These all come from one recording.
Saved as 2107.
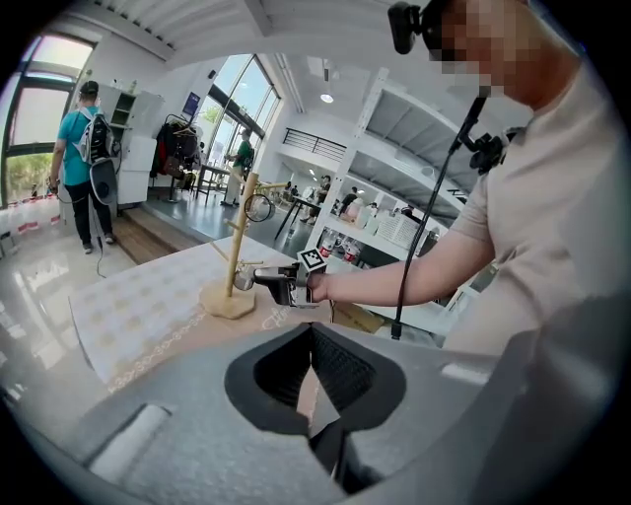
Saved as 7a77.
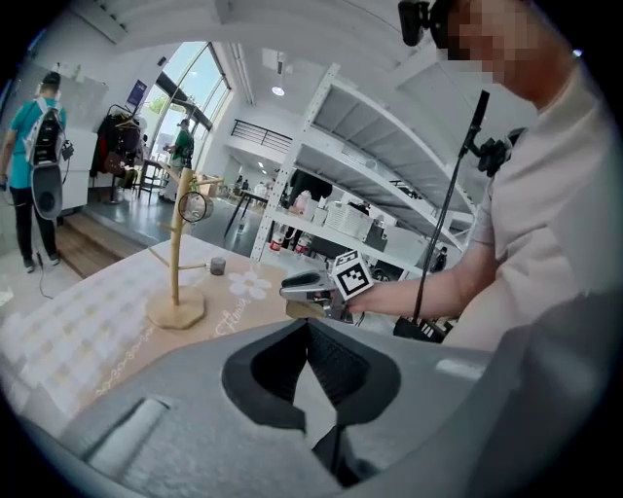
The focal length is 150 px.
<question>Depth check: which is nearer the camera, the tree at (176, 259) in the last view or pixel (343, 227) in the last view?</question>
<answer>the tree at (176, 259) in the last view</answer>
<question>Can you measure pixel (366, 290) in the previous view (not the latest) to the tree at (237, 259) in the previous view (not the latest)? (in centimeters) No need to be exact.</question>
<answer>33 cm</answer>
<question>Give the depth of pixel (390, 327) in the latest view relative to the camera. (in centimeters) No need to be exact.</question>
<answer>158 cm</answer>
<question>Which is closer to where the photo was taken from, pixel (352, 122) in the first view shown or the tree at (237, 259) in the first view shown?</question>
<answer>the tree at (237, 259) in the first view shown</answer>
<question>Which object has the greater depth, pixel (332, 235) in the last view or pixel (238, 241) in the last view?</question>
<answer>pixel (238, 241) in the last view</answer>
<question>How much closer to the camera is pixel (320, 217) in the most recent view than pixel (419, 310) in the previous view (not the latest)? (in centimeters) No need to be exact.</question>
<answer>15 cm</answer>
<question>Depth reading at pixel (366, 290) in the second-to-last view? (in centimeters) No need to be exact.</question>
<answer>36 cm</answer>
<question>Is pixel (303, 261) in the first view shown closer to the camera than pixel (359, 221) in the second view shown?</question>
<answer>yep</answer>
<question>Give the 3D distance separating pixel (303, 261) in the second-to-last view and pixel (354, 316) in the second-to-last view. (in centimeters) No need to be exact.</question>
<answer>92 cm</answer>
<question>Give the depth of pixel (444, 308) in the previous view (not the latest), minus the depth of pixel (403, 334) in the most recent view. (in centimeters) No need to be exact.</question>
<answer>20 cm</answer>
